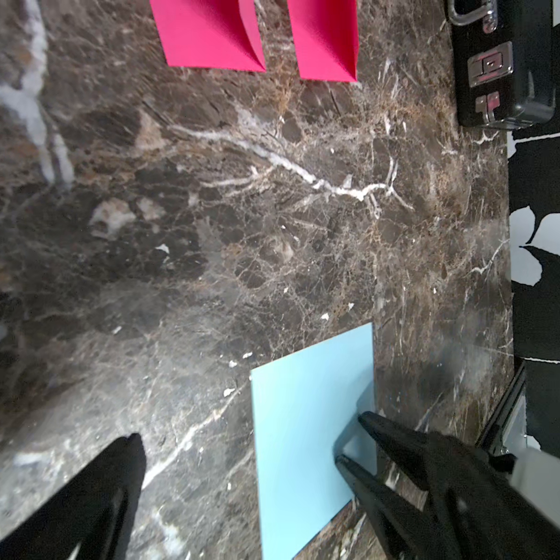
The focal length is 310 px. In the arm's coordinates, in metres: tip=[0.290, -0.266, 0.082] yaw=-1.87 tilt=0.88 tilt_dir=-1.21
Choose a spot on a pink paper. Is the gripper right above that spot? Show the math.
Pink paper: at (209, 36)
Where the gripper would land: (188, 393)
Error right in the image ≈ 0.006 m
Error up in the image ≈ 0.154 m
Image right, in the arm's axes = (cos(yaw), sin(yaw)) = (cos(-1.87), sin(-1.87)) = (-0.295, -0.956)
Image up, in the arm's axes = (-sin(yaw), cos(yaw)) = (0.956, -0.295)
Move = error right * image right + error up * image up = 0.006 * (-0.295, -0.956) + 0.154 * (0.956, -0.295) = (0.145, -0.051) m
Goal = tip + move = (0.290, -0.266) + (0.145, -0.051) = (0.435, -0.317) m
Length of the move = sqrt(0.145^2 + (-0.051)^2) = 0.154 m
Lined up (within 0.02 m)? 0.154 >= 0.02, so no
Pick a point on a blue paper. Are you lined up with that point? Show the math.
Blue paper: at (312, 389)
Where the gripper would land: (188, 393)
Error right in the image ≈ 0.083 m
Error up in the image ≈ -0.016 m
Image right, in the arm's axes = (cos(yaw), sin(yaw)) = (cos(-1.87), sin(-1.87)) = (-0.295, -0.956)
Image up, in the arm's axes = (-sin(yaw), cos(yaw)) = (0.956, -0.295)
Move = error right * image right + error up * image up = 0.083 * (-0.295, -0.956) + (-0.016) * (0.956, -0.295) = (-0.040, -0.075) m
Goal = tip + move = (0.290, -0.266) + (-0.040, -0.075) = (0.250, -0.341) m
Length of the move = sqrt((-0.040)^2 + (-0.075)^2) = 0.085 m
Lined up (within 0.02 m)? 0.085 >= 0.02, so no
